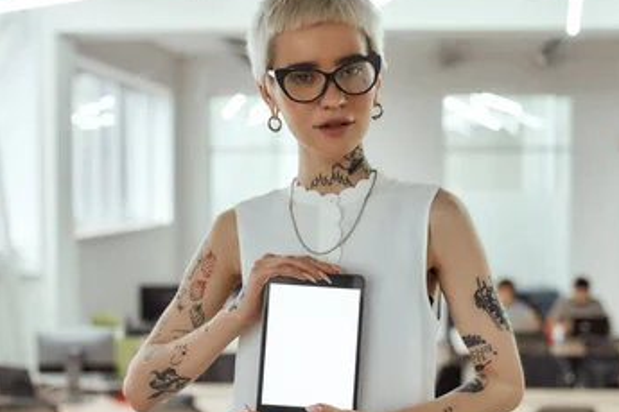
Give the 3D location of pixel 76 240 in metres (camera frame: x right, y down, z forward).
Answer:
(-2.14, 0.32, 9.09)

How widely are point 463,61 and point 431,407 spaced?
39.6ft

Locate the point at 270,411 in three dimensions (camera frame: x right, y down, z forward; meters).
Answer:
(-0.05, 0.26, 1.23)

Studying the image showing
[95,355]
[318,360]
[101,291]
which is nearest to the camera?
[318,360]

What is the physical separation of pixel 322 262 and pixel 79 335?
601 centimetres

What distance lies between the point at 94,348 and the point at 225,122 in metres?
7.20

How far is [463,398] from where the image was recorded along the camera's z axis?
4.04ft

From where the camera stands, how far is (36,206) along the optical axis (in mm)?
8089

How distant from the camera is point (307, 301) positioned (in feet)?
4.05

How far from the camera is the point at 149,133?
42.7 ft

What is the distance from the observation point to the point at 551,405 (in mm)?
6150

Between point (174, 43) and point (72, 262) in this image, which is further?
point (174, 43)

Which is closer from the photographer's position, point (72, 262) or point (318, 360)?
point (318, 360)

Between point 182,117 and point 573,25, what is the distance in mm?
8589

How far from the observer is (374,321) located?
1263 millimetres

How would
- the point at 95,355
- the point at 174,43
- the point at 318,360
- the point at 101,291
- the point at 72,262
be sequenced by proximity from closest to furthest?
1. the point at 318,360
2. the point at 95,355
3. the point at 72,262
4. the point at 101,291
5. the point at 174,43

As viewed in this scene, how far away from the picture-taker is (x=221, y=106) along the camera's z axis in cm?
1387

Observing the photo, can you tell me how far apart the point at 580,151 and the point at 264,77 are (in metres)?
12.3

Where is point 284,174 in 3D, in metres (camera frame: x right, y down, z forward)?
(-0.35, -0.44, 13.80)

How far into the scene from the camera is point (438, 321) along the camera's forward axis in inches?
52.4

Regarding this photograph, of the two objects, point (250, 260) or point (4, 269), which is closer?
point (250, 260)

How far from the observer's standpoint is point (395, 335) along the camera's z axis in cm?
127

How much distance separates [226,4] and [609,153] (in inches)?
274
